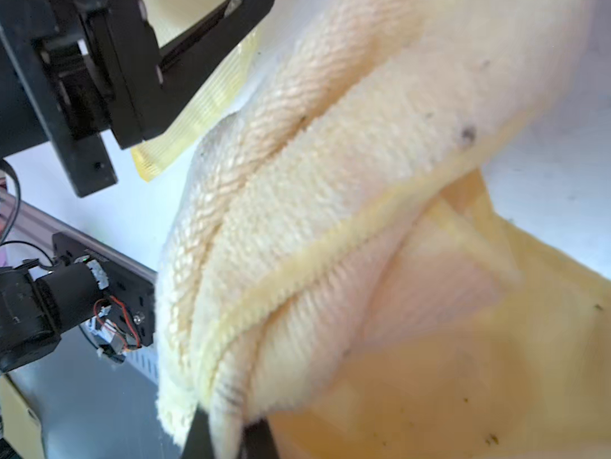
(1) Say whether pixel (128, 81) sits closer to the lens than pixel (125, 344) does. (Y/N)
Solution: Y
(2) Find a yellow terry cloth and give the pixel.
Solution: (389, 149)
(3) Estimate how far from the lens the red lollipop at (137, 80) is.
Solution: I can't find the red lollipop in this picture.
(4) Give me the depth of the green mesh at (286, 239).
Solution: I don't see any green mesh in this image.
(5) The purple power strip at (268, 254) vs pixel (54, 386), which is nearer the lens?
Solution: I can't see the purple power strip here.
